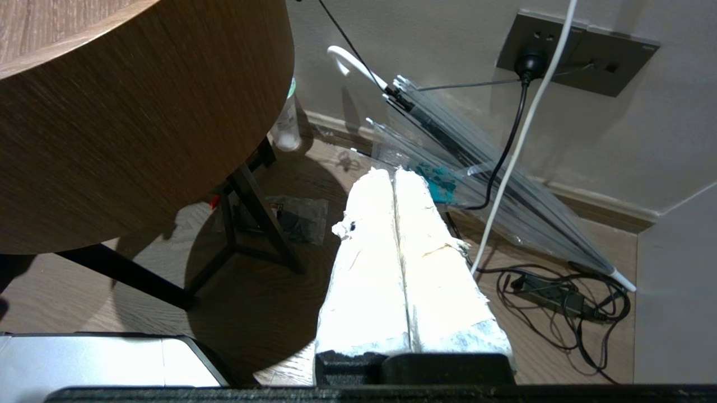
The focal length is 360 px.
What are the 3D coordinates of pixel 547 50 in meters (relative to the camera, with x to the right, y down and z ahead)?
(0.249, -0.204, 0.473)

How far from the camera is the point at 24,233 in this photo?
0.828 feet

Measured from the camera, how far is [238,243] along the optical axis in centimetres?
73.5

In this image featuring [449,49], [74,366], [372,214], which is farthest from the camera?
[449,49]

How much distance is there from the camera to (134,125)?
219 millimetres

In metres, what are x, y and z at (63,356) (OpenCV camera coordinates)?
(-0.347, 0.179, 0.419)

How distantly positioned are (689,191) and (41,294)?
1.234m

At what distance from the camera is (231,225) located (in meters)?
0.733

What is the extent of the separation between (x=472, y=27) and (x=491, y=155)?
205mm

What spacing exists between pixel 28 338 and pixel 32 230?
0.283 metres

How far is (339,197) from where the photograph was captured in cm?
82.2

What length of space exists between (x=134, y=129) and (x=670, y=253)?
81.4 centimetres

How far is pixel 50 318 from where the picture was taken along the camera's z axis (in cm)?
70.5

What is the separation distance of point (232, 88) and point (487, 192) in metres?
0.436

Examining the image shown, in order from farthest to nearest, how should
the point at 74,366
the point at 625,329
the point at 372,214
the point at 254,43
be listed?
the point at 625,329
the point at 74,366
the point at 254,43
the point at 372,214

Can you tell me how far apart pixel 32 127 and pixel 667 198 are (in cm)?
86.0

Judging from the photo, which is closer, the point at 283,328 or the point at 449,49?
the point at 449,49

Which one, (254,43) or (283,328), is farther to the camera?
(283,328)

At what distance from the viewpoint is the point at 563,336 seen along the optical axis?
2.207 ft

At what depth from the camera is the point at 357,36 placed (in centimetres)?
58.5

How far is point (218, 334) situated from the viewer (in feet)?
2.225

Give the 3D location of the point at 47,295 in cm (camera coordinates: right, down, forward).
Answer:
(-63.1, 18.5, 72.4)
